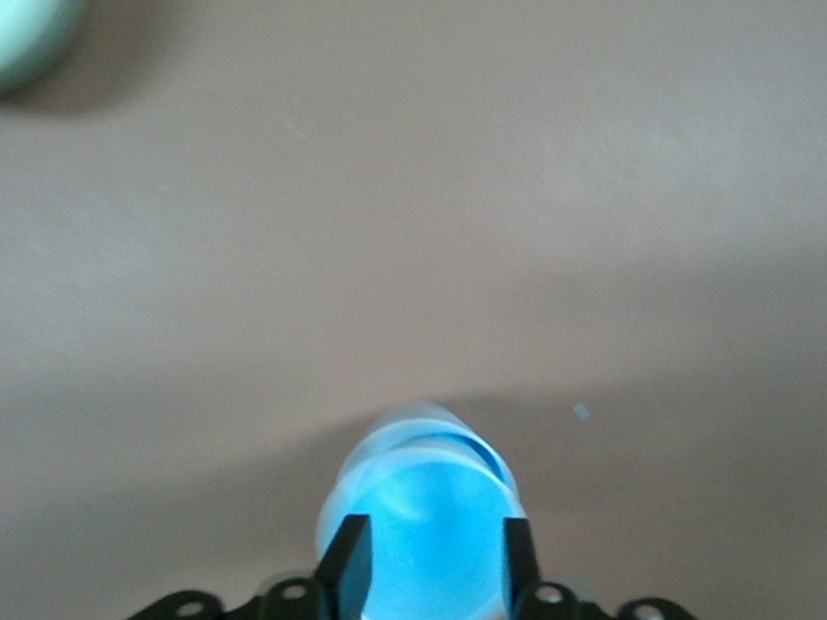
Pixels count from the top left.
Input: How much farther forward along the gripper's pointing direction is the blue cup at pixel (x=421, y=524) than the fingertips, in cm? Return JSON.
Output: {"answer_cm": 8.7}
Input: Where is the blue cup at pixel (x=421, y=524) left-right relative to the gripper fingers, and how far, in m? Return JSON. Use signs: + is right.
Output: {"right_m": -0.012}
